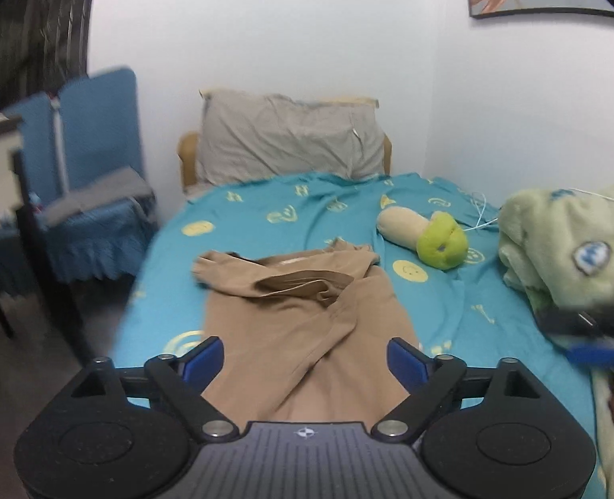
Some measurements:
Euclidean the grey pillow at (291,139)–the white wall at (283,44) = 48.7 centimetres.
camera depth of the white wall at (283,44) = 103.8 centimetres.
d(the bed at (303,207), the point at (292,147)) = 36.5 centimetres.
closer: the tan garment at (303,311) or the point at (406,41) = The tan garment at (303,311).
depth to the grey pillow at (291,139) = 99.8 centimetres.
depth reading for the pale green fleece blanket at (559,239) = 34.1 centimetres.
lens-to-bed at (303,207) distance = 74.3 centimetres.
